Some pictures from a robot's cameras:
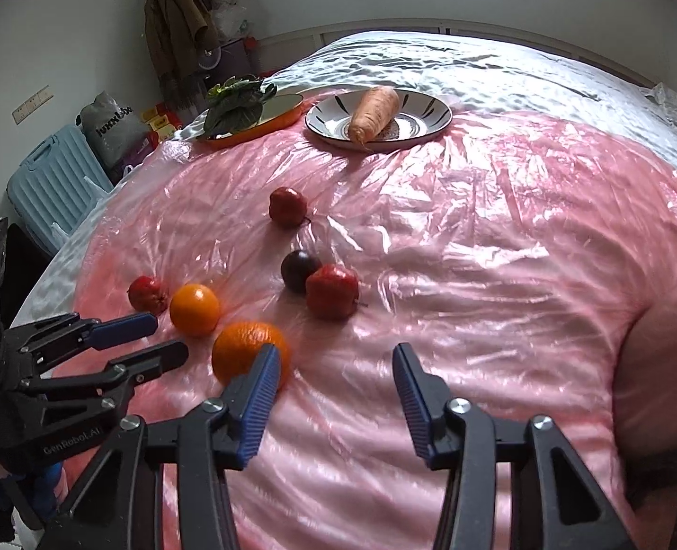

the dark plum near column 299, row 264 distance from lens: 192 mm
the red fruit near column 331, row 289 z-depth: 171 mm
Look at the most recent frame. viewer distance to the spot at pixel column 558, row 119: 292 mm
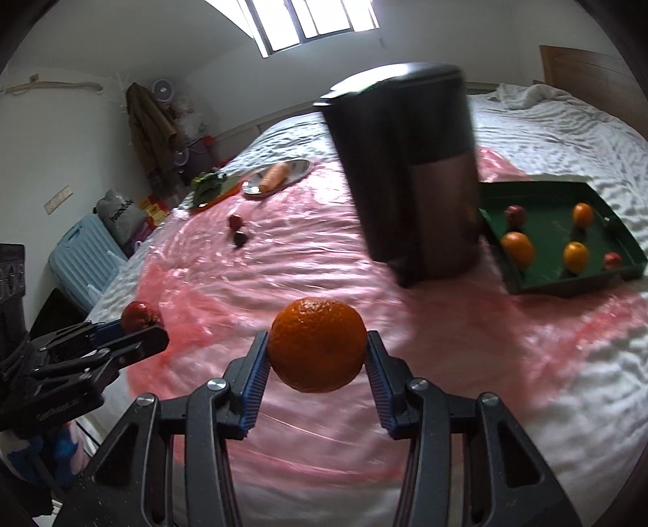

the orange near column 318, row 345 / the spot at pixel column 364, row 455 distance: 116 mm
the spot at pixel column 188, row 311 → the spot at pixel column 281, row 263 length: 155 mm
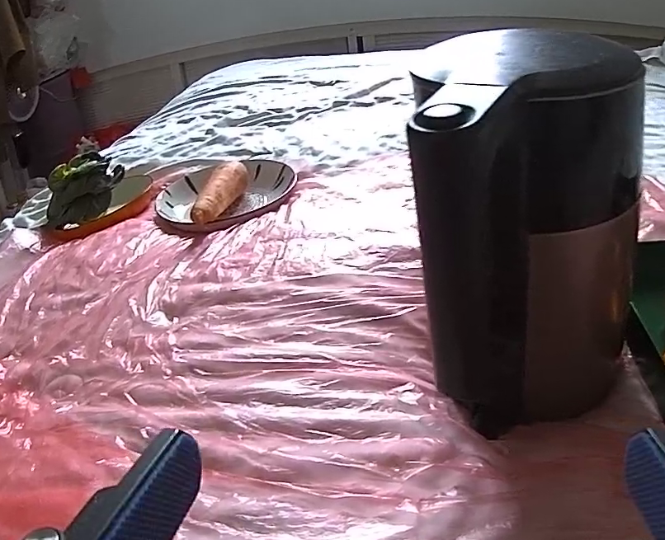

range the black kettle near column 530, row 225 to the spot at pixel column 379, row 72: 1106 mm
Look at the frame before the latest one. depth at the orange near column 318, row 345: 95 mm
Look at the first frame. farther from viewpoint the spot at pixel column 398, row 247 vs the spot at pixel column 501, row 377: the spot at pixel column 398, row 247
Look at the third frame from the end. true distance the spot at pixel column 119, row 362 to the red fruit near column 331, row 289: 132 mm
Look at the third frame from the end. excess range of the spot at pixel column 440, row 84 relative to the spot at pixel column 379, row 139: 101 mm
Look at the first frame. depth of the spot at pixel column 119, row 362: 120 mm
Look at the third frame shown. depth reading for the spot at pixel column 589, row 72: 203 mm
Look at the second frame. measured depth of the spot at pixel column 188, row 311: 329 mm
